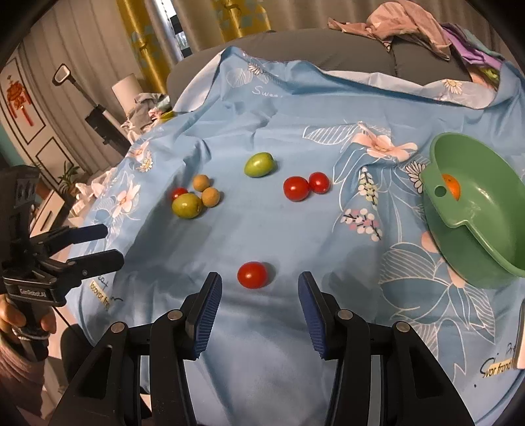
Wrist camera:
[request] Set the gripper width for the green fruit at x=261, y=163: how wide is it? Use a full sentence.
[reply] The span of the green fruit at x=261, y=163 from edge to edge is 1.8 in.
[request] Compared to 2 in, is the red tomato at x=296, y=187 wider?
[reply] No
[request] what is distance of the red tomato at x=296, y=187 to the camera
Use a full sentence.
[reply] The depth at the red tomato at x=296, y=187 is 9.1 in.
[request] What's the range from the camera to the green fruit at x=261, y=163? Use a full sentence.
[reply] The green fruit at x=261, y=163 appears at a camera distance of 10.6 in.
